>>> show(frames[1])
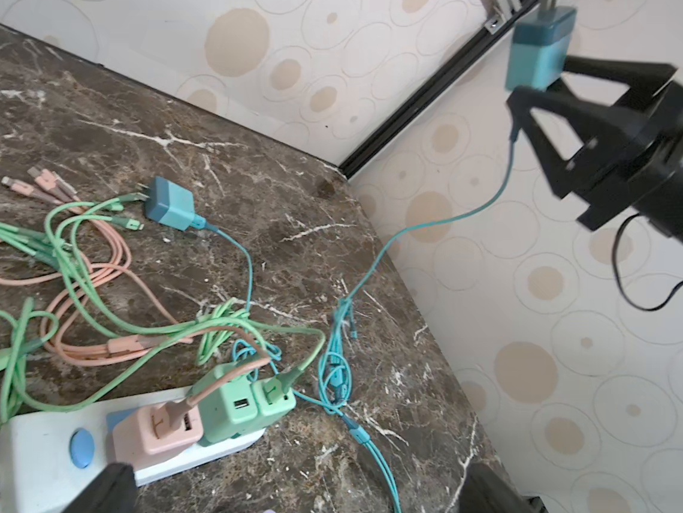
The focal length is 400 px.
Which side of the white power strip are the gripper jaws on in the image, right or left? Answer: right
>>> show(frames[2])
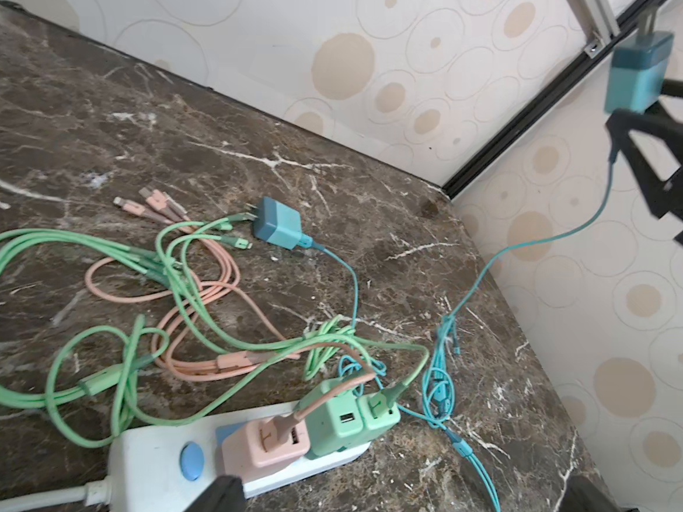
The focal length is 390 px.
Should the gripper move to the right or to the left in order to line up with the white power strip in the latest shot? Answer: left
